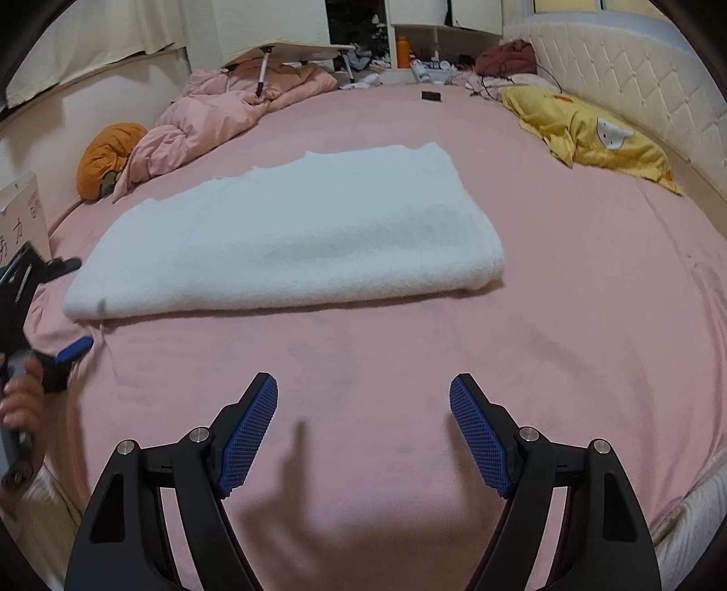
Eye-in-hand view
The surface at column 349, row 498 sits 0.116 m from the camera.
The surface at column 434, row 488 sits 0.114 m from the camera.
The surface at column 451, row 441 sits 0.129 m from the camera.
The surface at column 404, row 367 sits 0.163 m from the camera.
